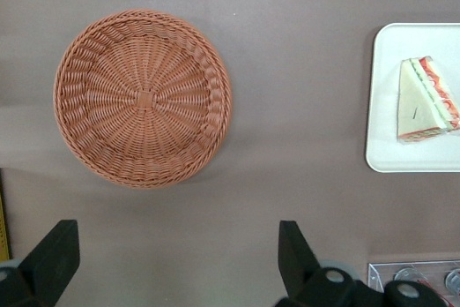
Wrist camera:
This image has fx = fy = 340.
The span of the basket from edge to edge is 11.4 inches.
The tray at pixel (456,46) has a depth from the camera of 23.4 inches.
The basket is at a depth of 23.6 inches.
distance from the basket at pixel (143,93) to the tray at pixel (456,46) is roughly 21.8 inches
